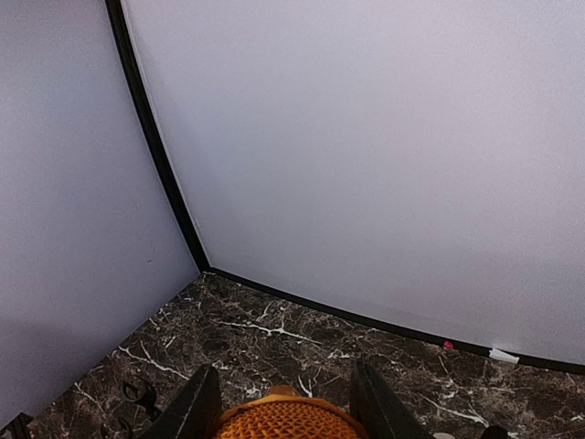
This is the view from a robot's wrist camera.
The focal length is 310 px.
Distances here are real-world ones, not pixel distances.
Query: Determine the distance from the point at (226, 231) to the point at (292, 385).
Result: 42.9 cm.
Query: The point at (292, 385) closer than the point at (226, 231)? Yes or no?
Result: Yes.
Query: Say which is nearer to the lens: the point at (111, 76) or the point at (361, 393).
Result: The point at (361, 393).
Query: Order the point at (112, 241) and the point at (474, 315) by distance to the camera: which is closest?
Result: The point at (474, 315).
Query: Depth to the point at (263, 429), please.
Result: 6.6 cm.
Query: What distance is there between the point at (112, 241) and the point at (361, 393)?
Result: 80.4 cm.
